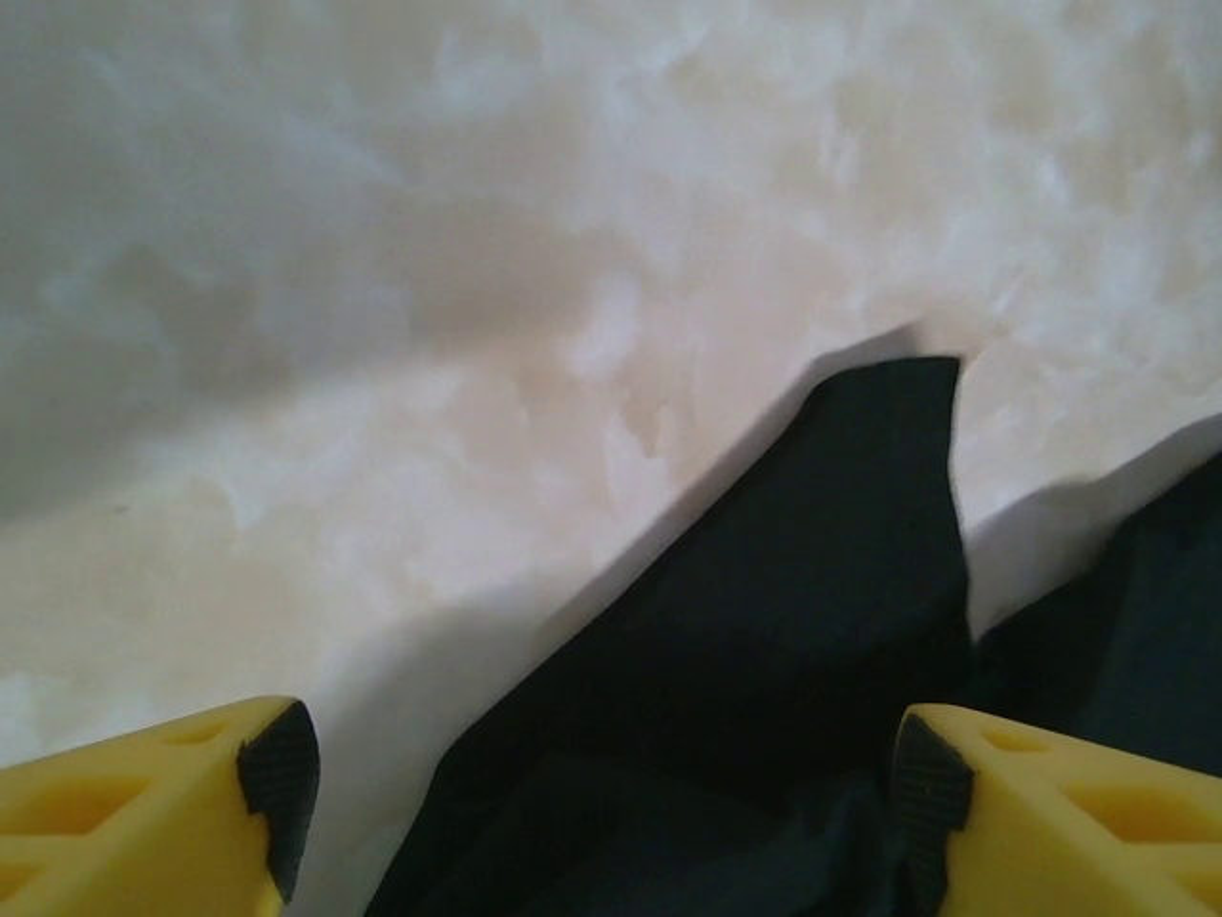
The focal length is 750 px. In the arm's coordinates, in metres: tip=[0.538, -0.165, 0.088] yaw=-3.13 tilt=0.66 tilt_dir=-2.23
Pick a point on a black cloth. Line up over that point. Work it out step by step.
Black cloth: at (690, 763)
Going straight down, the gripper lands at: (464, 645)
Error right in the picture ~ 0.052 m
Error up in the picture ~ -0.030 m
Picture right, in the arm's axes = (cos(yaw), sin(yaw)) = (cos(-3.13), sin(-3.13)) = (-1.000, -0.012)
Picture up, in the arm's axes = (-sin(yaw), cos(yaw)) = (0.012, -1.000)
Move = error right * picture right + error up * picture up = 0.052 * (-1.000, -0.012) + (-0.030) * (0.012, -1.000) = (-0.052, 0.029) m
New position = tip + move = (0.538, -0.165) + (-0.052, 0.029) = (0.486, -0.136) m
Length of the move = sqrt((-0.052)**2 + 0.029**2) = 0.060 m
Lined up to begin with (within 0.02 m)? 0.060 >= 0.02, so no
